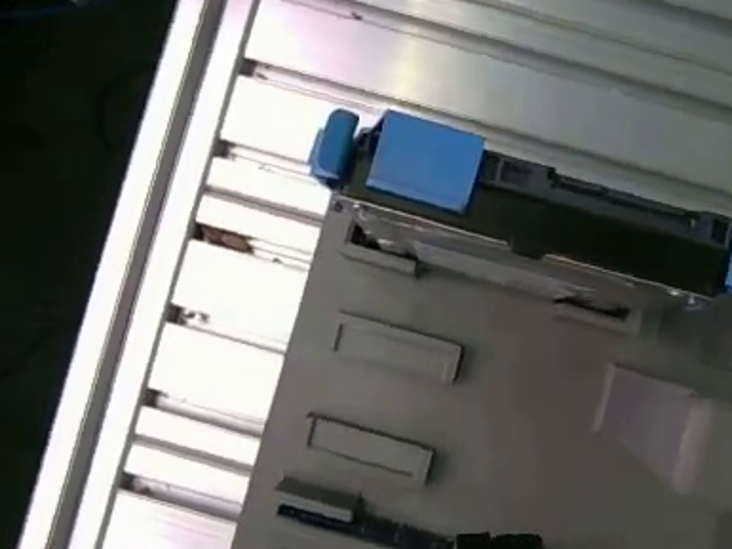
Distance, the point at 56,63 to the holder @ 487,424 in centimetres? 112.7 cm.
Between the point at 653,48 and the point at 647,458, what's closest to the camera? The point at 647,458.
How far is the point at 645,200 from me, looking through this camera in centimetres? 18.9 cm.
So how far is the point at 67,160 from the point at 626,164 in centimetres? 107.7 cm.
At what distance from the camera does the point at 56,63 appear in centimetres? 124.0 cm.
